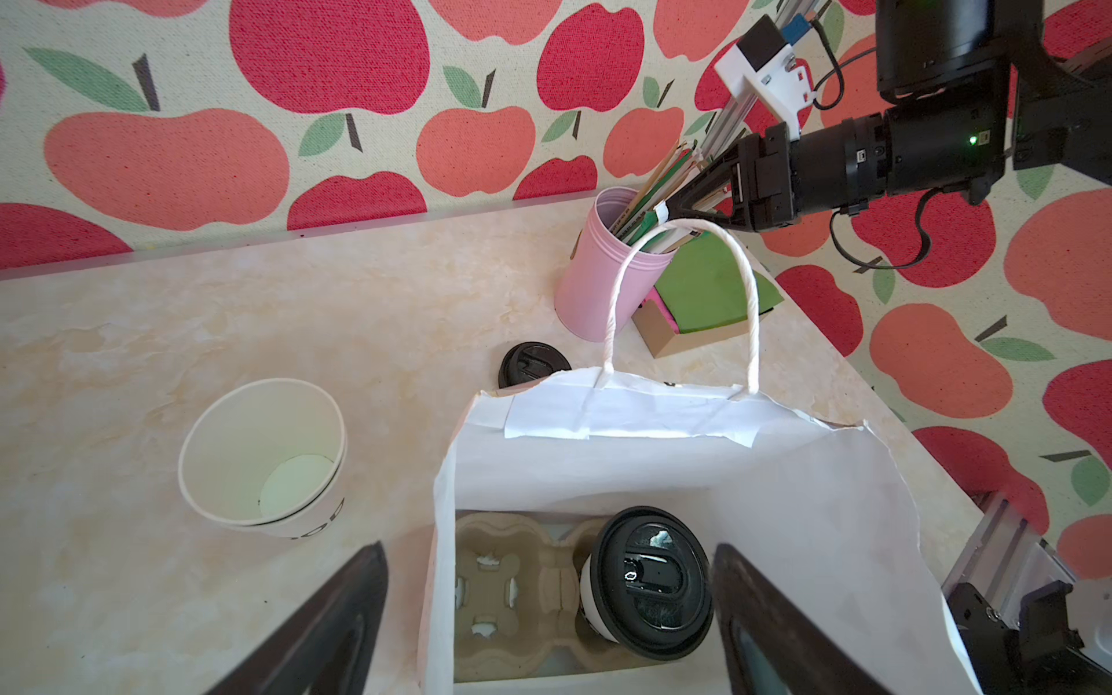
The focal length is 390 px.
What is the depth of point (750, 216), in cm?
29.5
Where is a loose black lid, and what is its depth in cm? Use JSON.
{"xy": [531, 363], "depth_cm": 45.7}
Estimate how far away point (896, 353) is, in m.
0.671
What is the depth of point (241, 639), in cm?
28.7
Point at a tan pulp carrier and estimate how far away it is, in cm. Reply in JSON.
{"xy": [505, 585], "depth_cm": 32.5}
